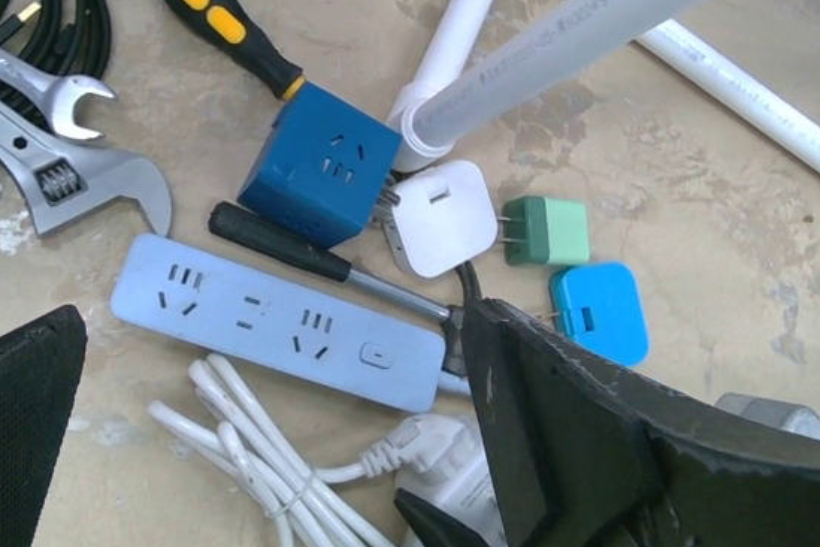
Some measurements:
Which way, left or right in the camera view, would the light blue power strip need to slide to close the horizontal gap with the blue cube socket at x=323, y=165?
=> right
If the light blue power strip were moved slightly rightward in the frame, would it get farther from the blue cube socket in the image?
=> no
Would packing the white plug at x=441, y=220 away shrink the tally of items left of the gripper in the camera's view?
=> no
